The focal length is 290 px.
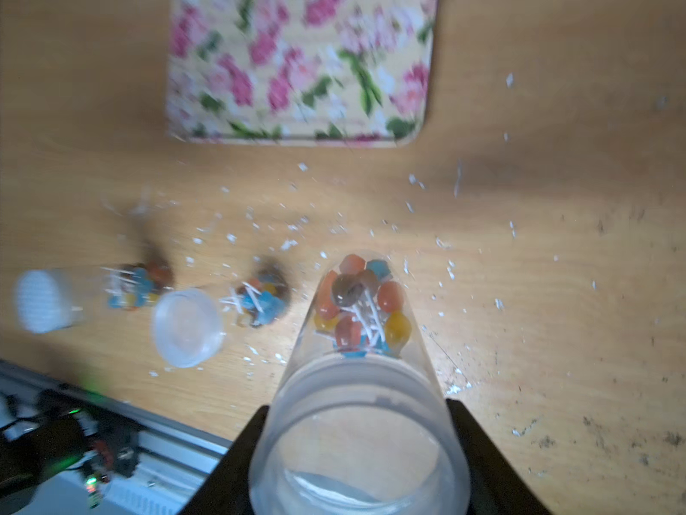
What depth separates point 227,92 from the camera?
0.332m

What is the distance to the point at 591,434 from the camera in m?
0.239

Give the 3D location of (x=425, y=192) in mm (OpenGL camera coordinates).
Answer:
(79, 58, -272)

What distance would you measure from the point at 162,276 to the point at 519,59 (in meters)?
0.434

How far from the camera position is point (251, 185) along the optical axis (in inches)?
13.13

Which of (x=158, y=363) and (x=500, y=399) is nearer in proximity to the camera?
(x=500, y=399)

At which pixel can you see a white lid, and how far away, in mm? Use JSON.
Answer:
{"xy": [41, 301], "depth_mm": 271}

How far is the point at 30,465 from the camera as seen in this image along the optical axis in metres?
0.358

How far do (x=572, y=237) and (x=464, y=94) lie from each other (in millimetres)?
149

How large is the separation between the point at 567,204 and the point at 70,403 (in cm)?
66.1

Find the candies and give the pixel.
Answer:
(361, 307)

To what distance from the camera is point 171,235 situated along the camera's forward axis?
0.376 metres

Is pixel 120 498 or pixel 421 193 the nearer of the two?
pixel 421 193

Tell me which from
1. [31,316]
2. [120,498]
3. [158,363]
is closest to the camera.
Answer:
[31,316]

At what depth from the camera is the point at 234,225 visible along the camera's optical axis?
1.130 feet

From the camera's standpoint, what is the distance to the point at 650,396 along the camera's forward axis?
0.736ft

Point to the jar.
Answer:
(359,437)

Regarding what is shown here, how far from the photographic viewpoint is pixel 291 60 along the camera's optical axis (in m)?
0.304

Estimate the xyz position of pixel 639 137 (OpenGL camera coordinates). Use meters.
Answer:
(0.234, 0.088, -0.217)

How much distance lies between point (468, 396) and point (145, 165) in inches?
17.97
